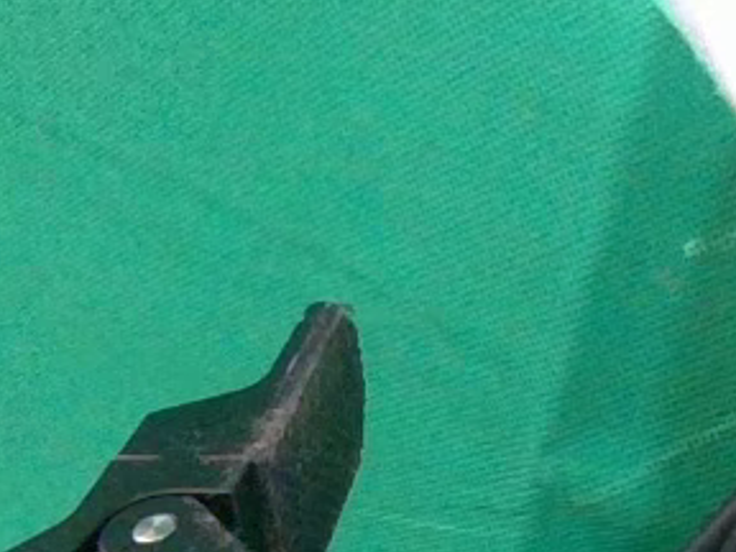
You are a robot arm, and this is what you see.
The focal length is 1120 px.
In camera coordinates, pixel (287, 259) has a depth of 0.225 metres.
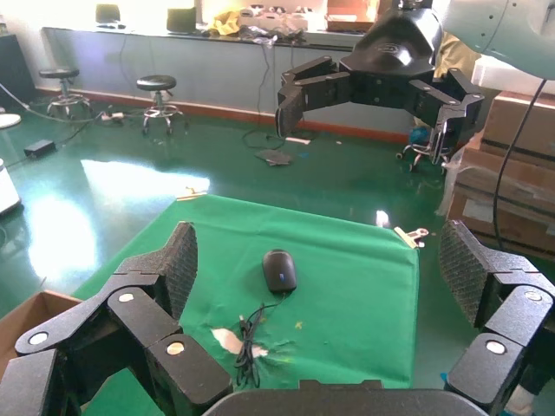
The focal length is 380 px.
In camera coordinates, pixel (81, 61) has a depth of 4.181 metres.
